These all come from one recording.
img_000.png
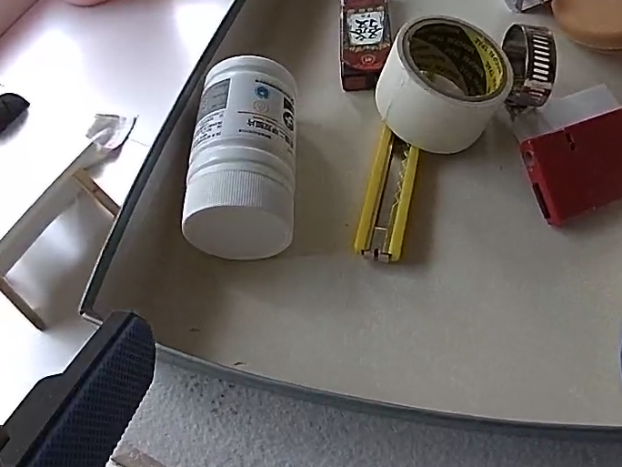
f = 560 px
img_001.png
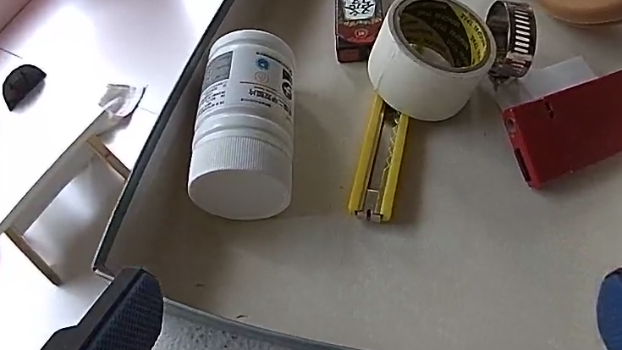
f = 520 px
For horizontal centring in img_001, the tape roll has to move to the left.
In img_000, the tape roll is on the right.
